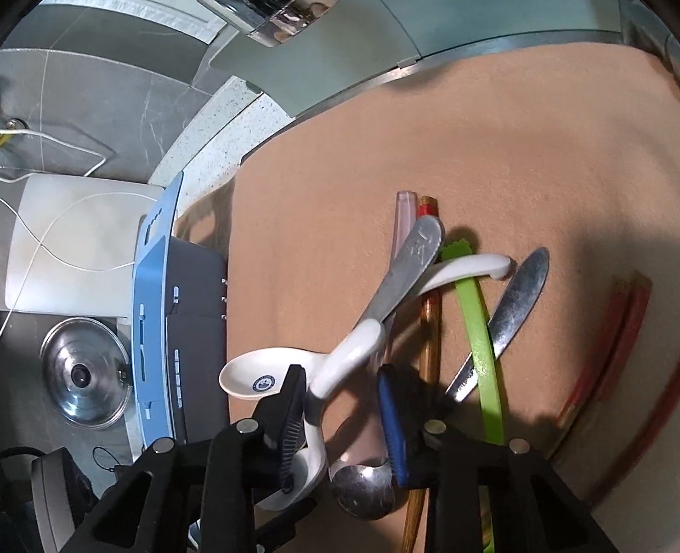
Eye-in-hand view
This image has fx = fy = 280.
please estimate depth for the spoon @ 315,444 4.4 inches.
Can you estimate how far the spoon @ 315,444 is from point 221,107? 16.1 inches.
Please tell me whether point 221,107 or point 539,290 is farther from the camera. Point 221,107.
How far away from the viewer does point 283,239 sit? 7.5 inches.
Next: point 480,239 or point 552,308, which is closer to the camera? Point 552,308.
